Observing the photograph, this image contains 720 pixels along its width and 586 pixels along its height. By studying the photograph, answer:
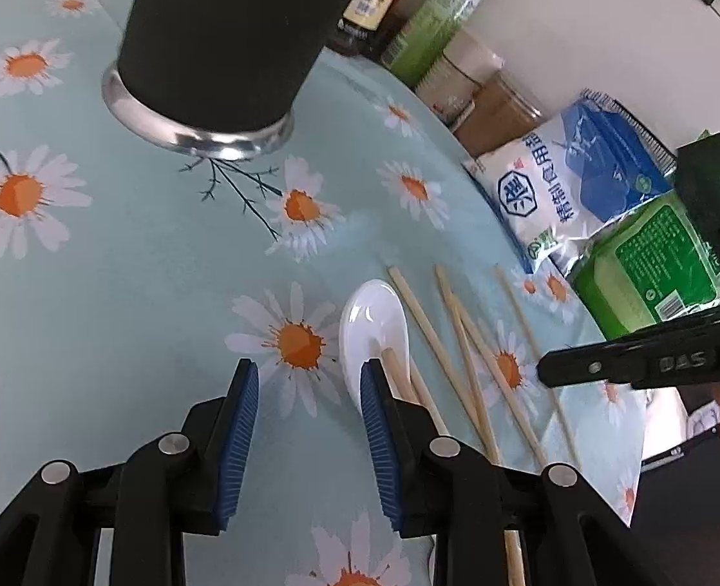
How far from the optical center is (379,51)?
1.188 ft

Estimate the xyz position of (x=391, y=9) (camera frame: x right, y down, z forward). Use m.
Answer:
(0.042, -0.287, 0.332)

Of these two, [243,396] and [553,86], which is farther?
[553,86]

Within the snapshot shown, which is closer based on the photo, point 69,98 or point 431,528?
point 431,528

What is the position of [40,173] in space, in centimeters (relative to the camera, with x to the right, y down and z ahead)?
(-13.3, -4.9, 12.2)

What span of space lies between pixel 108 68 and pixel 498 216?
0.307 metres

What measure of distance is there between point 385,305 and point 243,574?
0.109 m

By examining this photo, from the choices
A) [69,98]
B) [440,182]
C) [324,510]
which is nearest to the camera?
[324,510]

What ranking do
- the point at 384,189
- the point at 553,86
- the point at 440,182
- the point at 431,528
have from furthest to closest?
1. the point at 553,86
2. the point at 440,182
3. the point at 384,189
4. the point at 431,528

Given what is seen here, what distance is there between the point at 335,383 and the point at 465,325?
0.096 metres

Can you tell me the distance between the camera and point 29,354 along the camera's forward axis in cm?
9.4

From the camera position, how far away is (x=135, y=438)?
0.104 meters

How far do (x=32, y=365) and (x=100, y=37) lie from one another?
0.730 feet

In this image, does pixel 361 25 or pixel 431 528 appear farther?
pixel 361 25

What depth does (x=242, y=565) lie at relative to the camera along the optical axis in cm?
10.1

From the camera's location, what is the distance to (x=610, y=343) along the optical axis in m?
0.173

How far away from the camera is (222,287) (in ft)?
0.488

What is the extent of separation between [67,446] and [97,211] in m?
0.092

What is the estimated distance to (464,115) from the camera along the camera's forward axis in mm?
340

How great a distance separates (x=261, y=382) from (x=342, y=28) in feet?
1.099

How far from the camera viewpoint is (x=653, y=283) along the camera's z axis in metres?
0.297

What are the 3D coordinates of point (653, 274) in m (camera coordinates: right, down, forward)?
(0.274, -0.012, 0.295)

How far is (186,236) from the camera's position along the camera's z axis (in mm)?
151
